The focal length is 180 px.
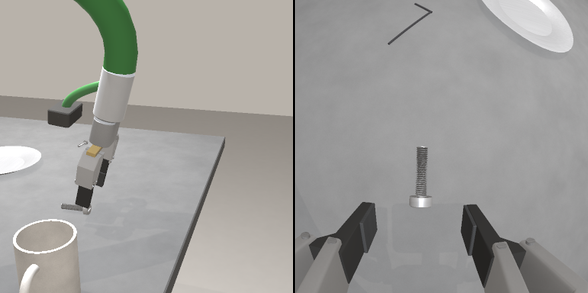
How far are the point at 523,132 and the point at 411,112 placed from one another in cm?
11.8

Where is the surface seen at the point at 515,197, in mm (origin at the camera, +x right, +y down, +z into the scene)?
(76, 52, 172)

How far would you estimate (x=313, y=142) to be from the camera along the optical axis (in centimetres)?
14.7

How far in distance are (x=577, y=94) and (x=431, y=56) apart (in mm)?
213

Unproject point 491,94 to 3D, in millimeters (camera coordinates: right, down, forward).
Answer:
(53, -54, 184)

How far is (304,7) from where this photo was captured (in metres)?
0.17

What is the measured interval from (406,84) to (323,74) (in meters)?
0.09

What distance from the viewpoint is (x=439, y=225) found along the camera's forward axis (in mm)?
157

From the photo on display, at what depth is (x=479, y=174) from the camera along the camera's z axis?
16.9 centimetres

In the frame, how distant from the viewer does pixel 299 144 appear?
0.14 m

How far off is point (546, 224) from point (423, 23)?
275 millimetres

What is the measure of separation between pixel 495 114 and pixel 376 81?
4.90 inches

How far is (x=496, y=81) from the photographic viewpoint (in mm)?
188

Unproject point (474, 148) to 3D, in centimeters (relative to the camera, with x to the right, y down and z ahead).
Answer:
(3.1, 0.3, 17.2)

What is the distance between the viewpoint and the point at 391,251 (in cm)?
14.6

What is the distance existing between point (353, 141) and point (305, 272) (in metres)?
0.12

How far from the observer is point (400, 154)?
0.525 feet

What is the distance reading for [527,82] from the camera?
0.642 ft
